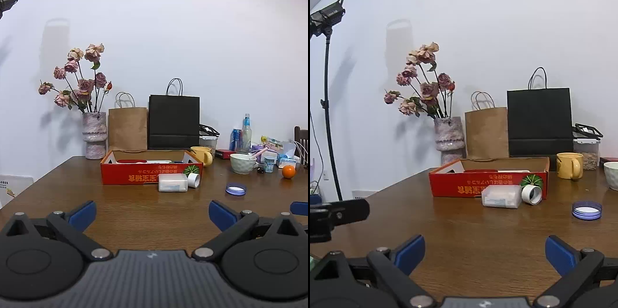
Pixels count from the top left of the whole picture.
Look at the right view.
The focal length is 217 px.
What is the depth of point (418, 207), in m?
0.546
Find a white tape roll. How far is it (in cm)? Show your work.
Pixel: (532, 194)
Edge pixels: (531, 185), (531, 205)
Apparent size = 205 - 185 = 20 px
Real size ≈ 4.7 cm
Distance = focal length * real size / apparent size = 217 * 4.7 / 20 = 51.0 cm
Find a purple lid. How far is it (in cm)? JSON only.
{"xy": [587, 209], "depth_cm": 41.5}
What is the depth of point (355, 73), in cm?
109.8
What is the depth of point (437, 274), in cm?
28.6
